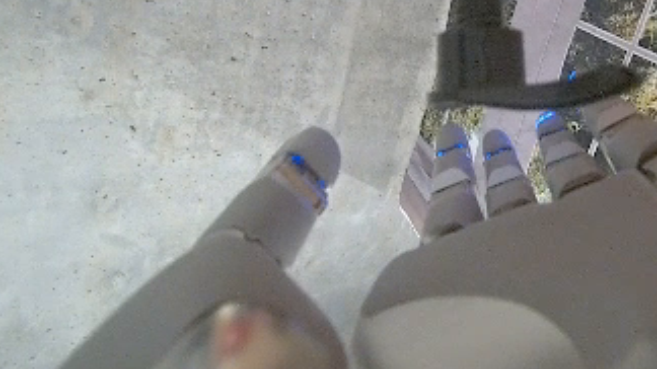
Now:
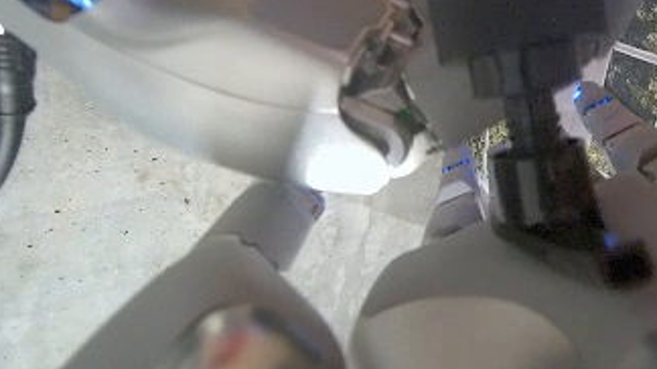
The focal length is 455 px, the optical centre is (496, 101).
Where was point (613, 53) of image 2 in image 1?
[576, 30]
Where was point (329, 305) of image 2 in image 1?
hidden
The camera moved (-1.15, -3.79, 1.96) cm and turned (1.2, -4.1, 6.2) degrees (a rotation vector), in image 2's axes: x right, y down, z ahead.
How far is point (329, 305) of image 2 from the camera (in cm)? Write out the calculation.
In image 1: hidden, so can't triangulate
Depth by eye ≈ 109.8 cm
